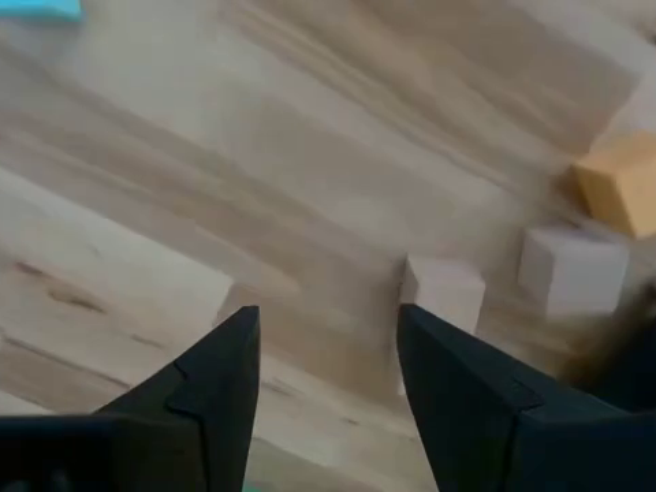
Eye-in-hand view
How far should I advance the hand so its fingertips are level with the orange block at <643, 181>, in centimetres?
I'd say 7.5 cm.

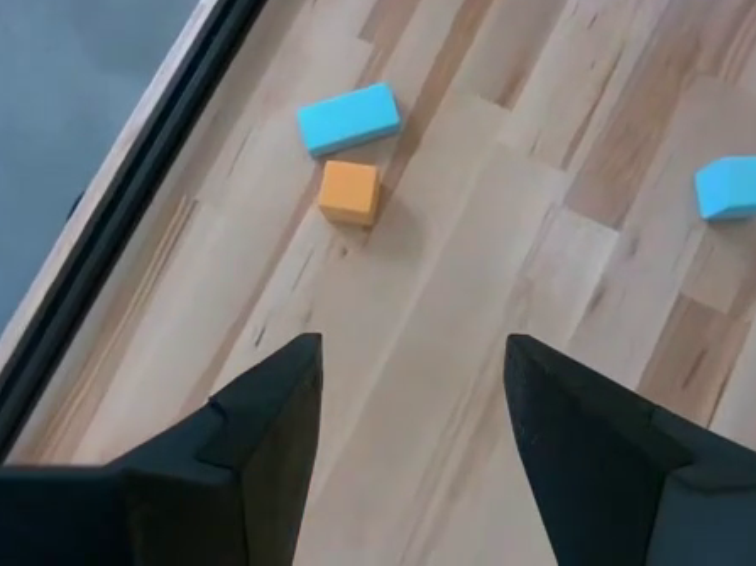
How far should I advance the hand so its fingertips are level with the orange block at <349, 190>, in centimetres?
I'd say 21.9 cm.

